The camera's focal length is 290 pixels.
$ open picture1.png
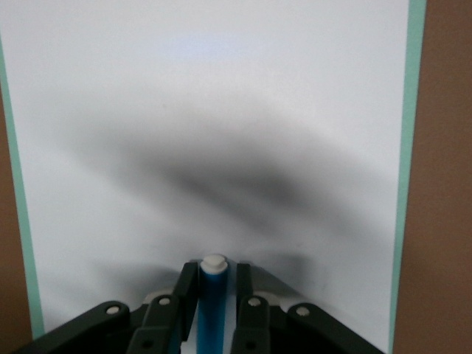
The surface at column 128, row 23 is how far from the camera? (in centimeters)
14.7cm
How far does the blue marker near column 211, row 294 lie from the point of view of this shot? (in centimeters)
15.2cm
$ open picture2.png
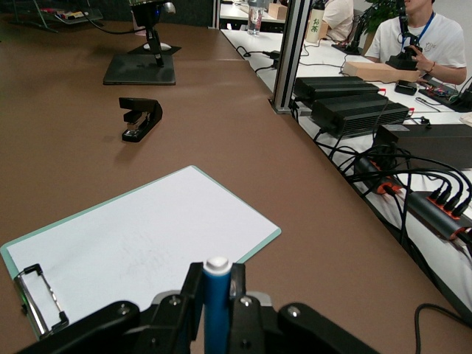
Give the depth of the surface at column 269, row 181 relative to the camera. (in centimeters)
52.7cm
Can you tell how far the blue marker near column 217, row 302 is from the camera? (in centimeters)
14.6cm
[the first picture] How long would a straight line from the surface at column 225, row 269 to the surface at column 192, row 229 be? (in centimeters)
2.9cm
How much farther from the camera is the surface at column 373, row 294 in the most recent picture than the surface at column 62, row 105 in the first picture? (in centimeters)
20.3cm
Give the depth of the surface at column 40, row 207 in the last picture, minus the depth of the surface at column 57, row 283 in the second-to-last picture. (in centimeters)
25.0cm
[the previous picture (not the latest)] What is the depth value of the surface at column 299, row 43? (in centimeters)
14.4cm
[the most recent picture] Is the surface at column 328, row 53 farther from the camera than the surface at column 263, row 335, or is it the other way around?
the surface at column 328, row 53
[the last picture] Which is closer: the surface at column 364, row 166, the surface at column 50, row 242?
the surface at column 50, row 242
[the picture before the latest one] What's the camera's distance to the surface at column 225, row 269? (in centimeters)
15.4cm
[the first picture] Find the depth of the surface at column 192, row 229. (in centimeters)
16.2cm
